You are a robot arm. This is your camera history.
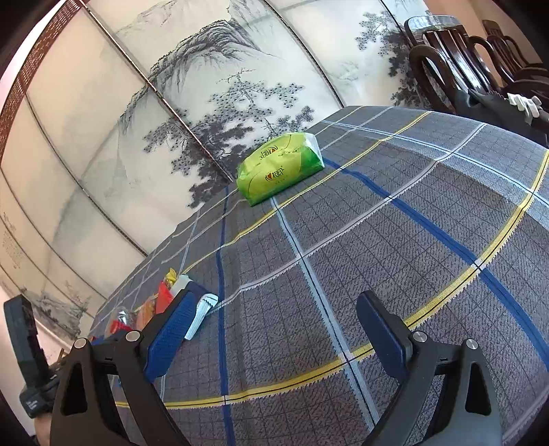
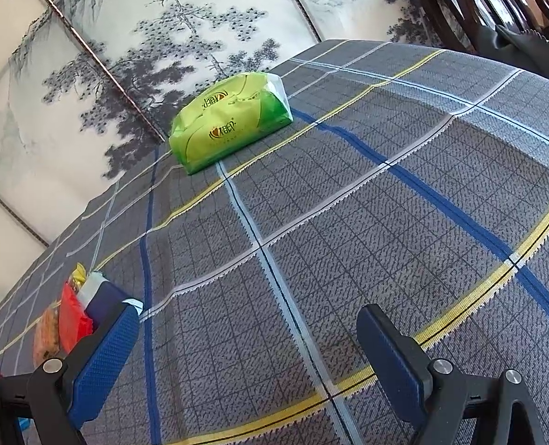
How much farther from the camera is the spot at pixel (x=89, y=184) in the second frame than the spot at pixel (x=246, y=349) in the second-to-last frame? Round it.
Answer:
48 centimeters
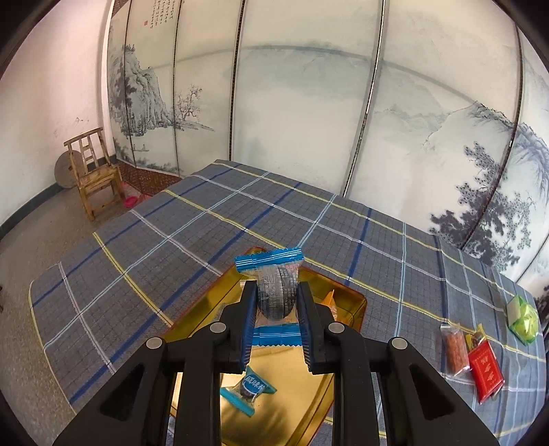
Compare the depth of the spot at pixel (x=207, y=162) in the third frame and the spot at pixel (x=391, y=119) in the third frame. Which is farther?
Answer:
the spot at pixel (x=207, y=162) in the third frame
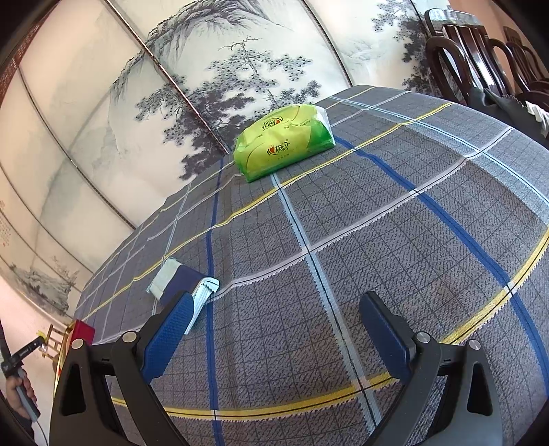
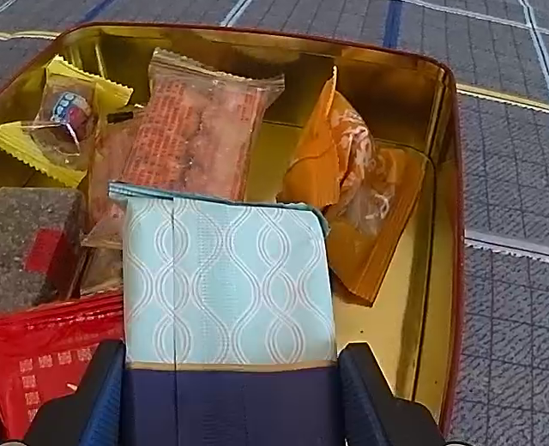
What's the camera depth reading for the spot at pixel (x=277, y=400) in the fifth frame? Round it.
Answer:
11 centimeters
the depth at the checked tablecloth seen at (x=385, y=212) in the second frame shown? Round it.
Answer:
16 centimeters
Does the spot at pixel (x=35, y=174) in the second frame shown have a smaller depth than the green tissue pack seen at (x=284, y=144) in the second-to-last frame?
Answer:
nope
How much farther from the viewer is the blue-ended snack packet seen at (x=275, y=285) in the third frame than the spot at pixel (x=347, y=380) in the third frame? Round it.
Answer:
6 centimeters
